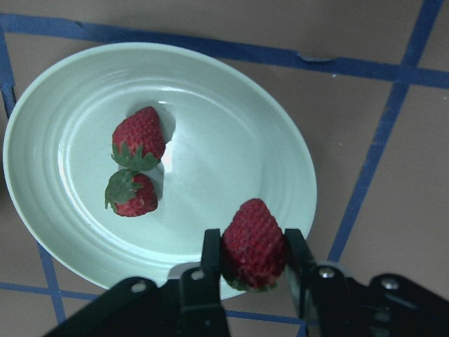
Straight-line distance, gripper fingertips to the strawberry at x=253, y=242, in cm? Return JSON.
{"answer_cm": 2.8}

